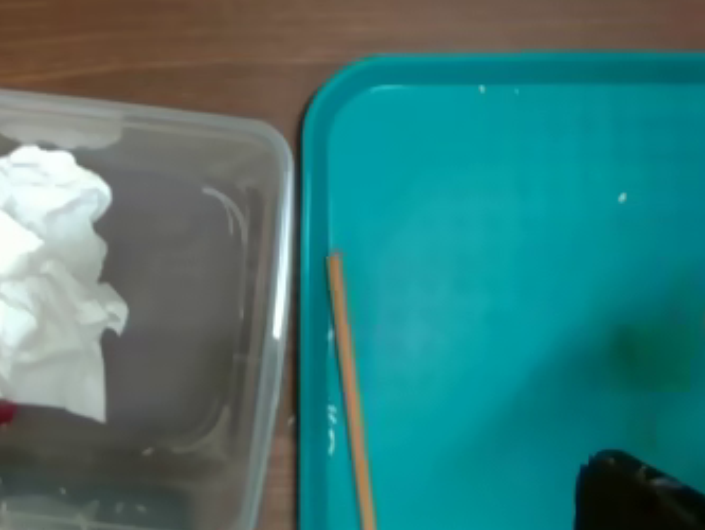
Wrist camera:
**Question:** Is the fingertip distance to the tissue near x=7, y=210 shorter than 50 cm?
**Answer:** yep

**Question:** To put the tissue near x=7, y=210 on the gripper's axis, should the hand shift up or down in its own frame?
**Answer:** In the gripper's frame, the vertical direction toward the tissue near x=7, y=210 is down.

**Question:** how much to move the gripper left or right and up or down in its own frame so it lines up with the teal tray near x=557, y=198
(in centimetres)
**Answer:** Move 17.2 cm to the right and 8.0 cm down.

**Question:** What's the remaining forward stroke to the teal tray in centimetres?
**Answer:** 28.4 cm in the pointing direction.

